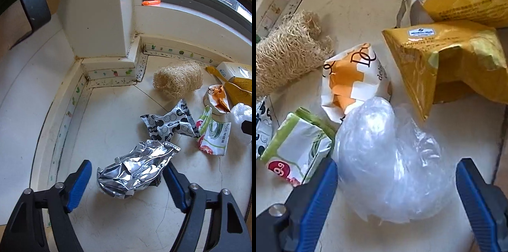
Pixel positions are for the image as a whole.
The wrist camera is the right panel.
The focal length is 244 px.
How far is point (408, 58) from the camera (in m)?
0.124
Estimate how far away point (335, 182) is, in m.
0.114
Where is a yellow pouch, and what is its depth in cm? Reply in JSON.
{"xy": [455, 63], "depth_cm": 11.5}
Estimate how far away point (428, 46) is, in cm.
11.5
